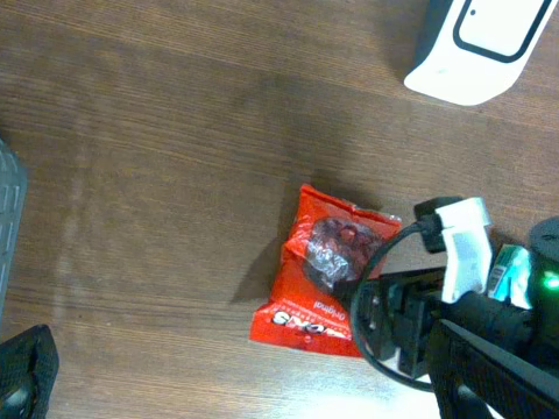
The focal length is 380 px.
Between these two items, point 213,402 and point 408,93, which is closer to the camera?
point 213,402

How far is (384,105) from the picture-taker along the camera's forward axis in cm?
41.3

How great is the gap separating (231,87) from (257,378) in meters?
0.305

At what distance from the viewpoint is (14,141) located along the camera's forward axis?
34.5 centimetres

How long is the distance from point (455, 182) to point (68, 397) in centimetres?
46.7

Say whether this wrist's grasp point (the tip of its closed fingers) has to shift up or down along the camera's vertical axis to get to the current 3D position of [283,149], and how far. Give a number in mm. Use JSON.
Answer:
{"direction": "up", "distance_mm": 96}

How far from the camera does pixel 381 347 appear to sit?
30.2 cm

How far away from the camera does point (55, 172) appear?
35.3 cm

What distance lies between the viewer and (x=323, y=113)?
0.401m

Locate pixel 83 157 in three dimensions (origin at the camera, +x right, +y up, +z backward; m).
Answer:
(-0.194, 0.051, -0.357)

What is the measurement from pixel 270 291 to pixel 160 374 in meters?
0.142

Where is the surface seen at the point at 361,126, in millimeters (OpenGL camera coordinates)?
(86, 88, -409)

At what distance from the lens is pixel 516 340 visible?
0.237m

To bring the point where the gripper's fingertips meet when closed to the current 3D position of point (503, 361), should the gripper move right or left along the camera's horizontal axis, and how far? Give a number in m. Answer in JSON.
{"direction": "right", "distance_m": 0.053}

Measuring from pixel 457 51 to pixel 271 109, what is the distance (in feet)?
0.578

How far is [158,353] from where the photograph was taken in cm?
37.7

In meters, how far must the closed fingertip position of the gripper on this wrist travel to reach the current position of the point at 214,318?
0.308

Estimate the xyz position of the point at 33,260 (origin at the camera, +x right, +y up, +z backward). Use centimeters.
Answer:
(-24.3, -5.0, -35.1)

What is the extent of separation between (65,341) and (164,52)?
0.306m

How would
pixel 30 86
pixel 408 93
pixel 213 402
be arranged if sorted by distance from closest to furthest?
pixel 30 86 → pixel 213 402 → pixel 408 93

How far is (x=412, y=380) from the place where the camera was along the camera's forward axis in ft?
0.955

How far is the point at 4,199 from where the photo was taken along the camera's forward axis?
11.20 inches

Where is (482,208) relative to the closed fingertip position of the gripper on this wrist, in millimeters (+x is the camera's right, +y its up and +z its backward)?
(162, 34, -204)

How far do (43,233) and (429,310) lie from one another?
34.9cm

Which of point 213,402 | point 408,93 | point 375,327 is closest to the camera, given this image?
point 375,327

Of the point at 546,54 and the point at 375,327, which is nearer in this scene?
the point at 375,327

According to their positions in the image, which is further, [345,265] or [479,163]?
[479,163]
